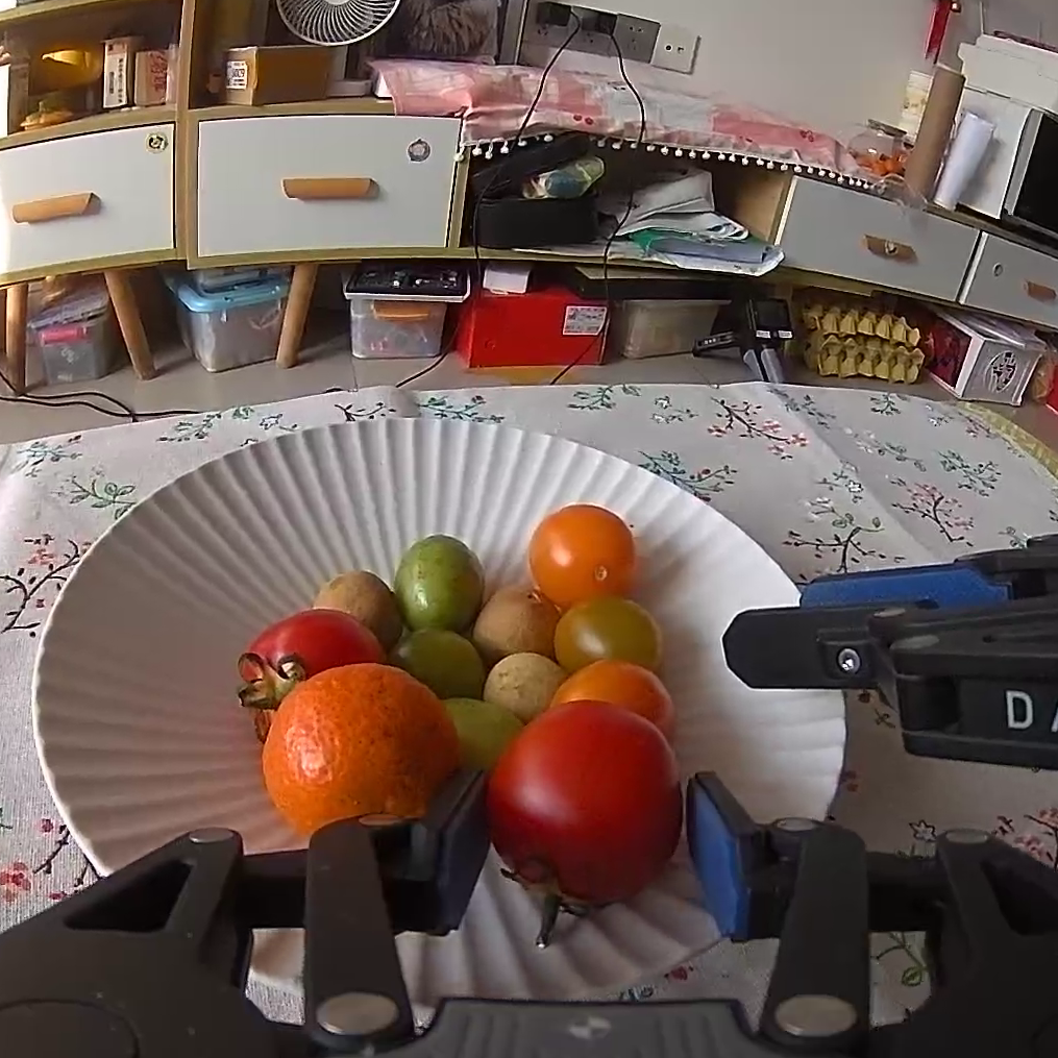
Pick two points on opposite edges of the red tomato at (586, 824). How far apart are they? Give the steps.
Real size: about 3.8 cm
Edge pixels: (569, 703), (598, 904)
Size in pixels = sqrt((598 - 569)^2 + (904 - 703)^2) = 203 px
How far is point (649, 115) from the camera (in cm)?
99.0
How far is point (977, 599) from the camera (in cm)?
17.0
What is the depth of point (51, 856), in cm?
16.1
